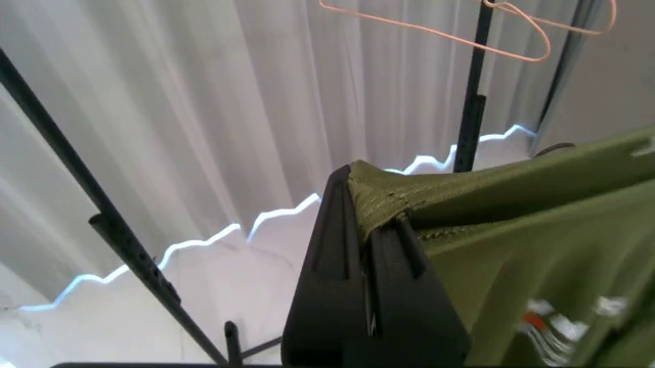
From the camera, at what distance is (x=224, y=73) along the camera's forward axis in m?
1.096

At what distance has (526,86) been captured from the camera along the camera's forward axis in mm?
1623

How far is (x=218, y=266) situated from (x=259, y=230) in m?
0.230

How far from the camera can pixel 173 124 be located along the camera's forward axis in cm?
113.8

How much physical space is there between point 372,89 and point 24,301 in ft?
5.243

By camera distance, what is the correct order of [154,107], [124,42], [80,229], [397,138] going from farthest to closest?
[397,138] → [80,229] → [154,107] → [124,42]

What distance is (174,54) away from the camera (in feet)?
3.298

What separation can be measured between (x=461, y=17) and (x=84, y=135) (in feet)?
4.559

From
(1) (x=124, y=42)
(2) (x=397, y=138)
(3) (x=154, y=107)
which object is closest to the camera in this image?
(1) (x=124, y=42)

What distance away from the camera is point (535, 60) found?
1526mm

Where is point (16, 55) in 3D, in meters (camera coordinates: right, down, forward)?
(-0.827, -0.352, 0.876)

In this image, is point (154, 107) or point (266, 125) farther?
point (266, 125)

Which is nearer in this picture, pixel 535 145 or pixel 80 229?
pixel 80 229

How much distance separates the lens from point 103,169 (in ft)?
3.729

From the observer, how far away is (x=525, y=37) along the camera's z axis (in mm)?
1418

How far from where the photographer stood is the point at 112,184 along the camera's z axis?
1.173 metres

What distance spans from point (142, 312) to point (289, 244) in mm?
607

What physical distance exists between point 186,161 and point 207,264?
449mm

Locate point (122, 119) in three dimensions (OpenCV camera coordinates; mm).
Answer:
(-663, -220, 1066)

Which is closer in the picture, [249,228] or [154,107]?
[154,107]

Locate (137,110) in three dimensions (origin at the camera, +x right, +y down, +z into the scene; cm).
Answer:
(-61.2, -24.7, 106.5)

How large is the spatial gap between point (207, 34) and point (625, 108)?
60.47 inches

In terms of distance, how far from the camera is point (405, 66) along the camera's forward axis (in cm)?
130.7
